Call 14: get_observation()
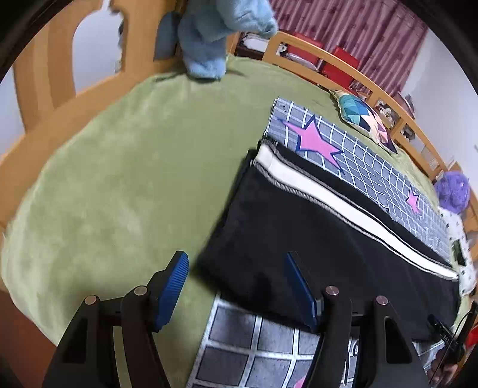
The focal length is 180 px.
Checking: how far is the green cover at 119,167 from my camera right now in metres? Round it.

approximately 0.19 metres

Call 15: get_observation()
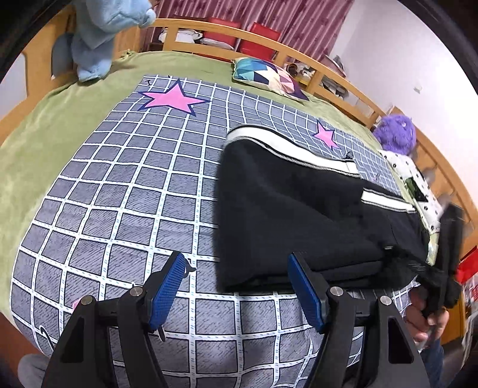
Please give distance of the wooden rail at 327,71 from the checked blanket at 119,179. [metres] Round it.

approximately 1.26 metres

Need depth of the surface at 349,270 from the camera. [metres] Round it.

approximately 0.18 metres

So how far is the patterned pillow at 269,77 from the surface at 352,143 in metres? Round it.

approximately 0.44 metres

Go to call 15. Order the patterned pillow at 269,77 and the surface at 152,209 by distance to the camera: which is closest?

the surface at 152,209

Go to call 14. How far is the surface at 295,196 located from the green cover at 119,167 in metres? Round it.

approximately 0.22 metres

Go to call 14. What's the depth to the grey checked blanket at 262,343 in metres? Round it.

approximately 0.13 metres

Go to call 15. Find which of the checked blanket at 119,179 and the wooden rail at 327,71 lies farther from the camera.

the wooden rail

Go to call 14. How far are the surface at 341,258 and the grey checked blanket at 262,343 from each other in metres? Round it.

approximately 0.14 metres

